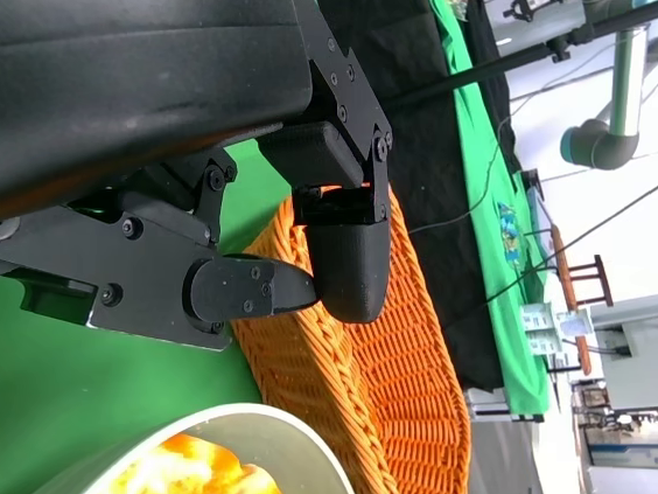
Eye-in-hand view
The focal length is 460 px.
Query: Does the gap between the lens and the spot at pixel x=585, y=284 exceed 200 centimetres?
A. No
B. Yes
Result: A
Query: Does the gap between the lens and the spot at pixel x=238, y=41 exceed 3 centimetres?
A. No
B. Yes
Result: B
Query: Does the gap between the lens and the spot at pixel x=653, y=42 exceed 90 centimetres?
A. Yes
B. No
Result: A
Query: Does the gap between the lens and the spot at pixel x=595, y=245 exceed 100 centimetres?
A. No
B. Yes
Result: B
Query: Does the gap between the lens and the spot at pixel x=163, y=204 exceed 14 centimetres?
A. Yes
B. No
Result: B
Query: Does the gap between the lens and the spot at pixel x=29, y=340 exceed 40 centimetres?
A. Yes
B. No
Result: B
